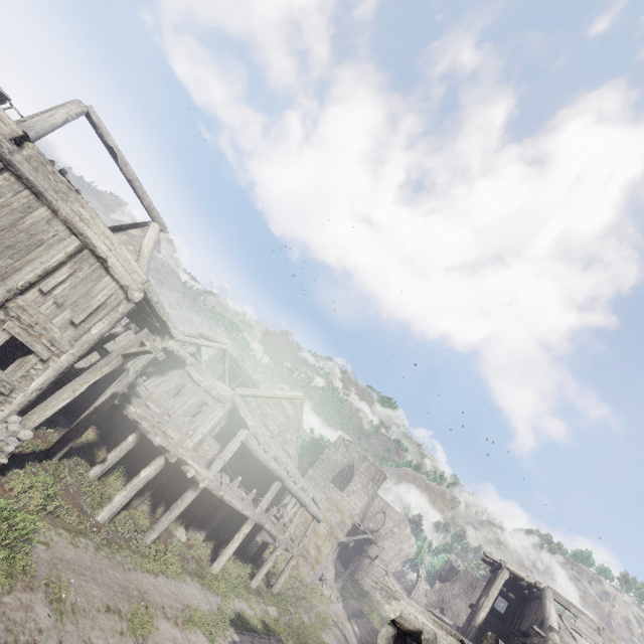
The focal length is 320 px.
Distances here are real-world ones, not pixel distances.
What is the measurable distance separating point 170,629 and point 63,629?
12.0 ft

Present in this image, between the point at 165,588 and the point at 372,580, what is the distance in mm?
6694

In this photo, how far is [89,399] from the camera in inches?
603

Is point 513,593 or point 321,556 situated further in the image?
point 321,556

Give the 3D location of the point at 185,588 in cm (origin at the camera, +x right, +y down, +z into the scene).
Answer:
(-463, 904, 1094)

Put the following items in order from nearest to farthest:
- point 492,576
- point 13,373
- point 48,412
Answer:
point 48,412 → point 13,373 → point 492,576

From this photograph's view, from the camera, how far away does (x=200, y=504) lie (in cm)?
1592

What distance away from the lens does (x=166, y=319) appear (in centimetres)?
1169

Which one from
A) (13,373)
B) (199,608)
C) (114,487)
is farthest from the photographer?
(114,487)

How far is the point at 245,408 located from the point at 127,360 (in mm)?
10762

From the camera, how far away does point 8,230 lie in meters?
8.16

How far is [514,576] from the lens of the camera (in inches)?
840

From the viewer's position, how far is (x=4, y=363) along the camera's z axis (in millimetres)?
10367

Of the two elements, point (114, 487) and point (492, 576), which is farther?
point (492, 576)

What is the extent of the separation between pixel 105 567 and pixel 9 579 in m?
3.01

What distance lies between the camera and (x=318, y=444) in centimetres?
4122

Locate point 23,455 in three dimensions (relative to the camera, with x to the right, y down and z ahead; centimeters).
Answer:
(-886, 396, 956)

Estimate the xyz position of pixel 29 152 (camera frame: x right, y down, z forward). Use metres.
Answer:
(-7.43, -4.31, 8.18)

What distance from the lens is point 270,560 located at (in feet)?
59.4

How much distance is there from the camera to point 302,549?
20.2 m

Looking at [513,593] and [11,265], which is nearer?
[11,265]

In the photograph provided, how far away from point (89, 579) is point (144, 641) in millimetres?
1972

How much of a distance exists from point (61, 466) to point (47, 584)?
16.3 feet
